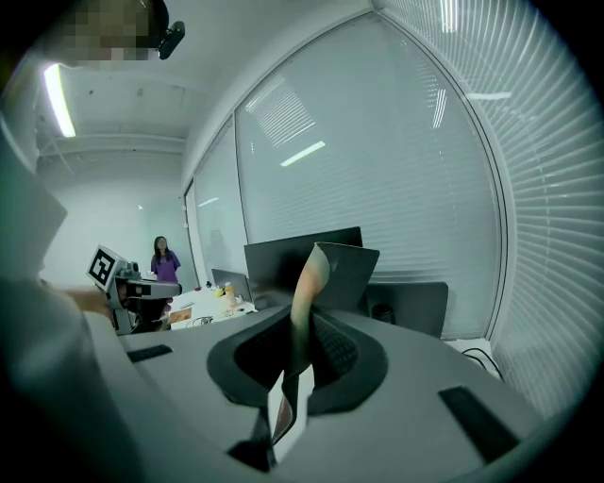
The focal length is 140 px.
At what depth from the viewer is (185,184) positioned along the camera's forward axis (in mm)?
2071

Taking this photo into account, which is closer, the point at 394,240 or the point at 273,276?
the point at 394,240

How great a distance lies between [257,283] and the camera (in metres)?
0.681

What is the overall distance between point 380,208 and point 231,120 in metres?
1.460

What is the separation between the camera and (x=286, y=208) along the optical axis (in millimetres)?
712

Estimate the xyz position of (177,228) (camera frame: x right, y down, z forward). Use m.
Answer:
(-2.371, -0.182, 2.221)

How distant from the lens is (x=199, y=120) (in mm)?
1626

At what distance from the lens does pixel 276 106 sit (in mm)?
667

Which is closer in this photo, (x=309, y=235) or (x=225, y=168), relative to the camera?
(x=309, y=235)

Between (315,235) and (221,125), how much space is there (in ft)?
5.004

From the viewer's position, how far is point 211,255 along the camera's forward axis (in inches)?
58.39

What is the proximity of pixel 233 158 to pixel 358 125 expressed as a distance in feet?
3.193

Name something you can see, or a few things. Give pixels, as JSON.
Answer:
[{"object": "person", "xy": [165, 259]}]

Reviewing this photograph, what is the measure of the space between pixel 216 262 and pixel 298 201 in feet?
4.179

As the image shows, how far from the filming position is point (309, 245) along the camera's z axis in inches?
16.94

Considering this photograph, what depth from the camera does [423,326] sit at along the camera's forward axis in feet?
1.142

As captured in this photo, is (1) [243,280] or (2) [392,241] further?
(1) [243,280]

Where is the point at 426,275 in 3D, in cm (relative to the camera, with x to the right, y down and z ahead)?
(41.6, 12.6, 38.1)
